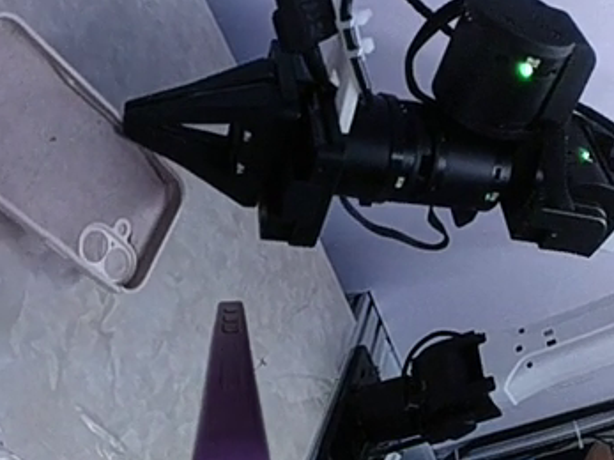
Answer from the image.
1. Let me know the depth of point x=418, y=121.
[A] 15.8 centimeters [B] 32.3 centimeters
B
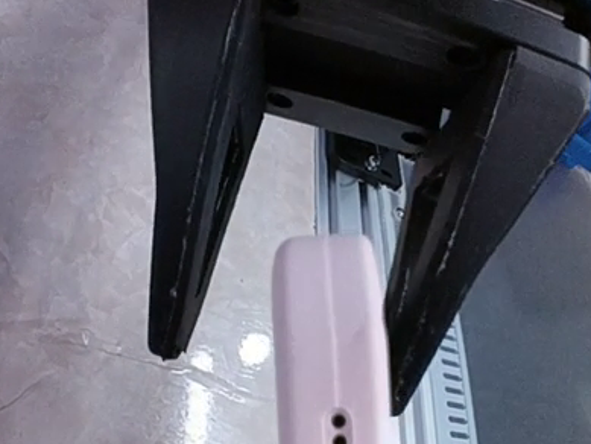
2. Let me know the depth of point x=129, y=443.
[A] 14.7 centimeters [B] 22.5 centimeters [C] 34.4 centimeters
B
